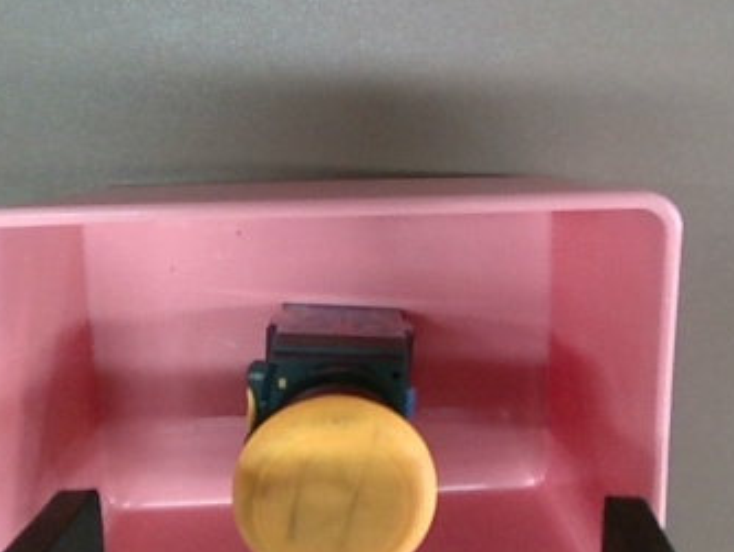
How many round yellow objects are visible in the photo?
There is one round yellow object visible.
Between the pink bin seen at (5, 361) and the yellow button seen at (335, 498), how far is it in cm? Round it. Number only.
8
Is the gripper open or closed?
The gripper is open, as its two fingers are set far apart.
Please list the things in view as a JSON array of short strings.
["pink bin", "dark device with a round yellow top", "grey surface", "two dark gripper fingers"]
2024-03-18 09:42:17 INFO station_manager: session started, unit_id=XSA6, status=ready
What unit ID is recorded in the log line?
The unit ID is XSA6.
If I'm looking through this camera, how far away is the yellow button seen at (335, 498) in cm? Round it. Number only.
17
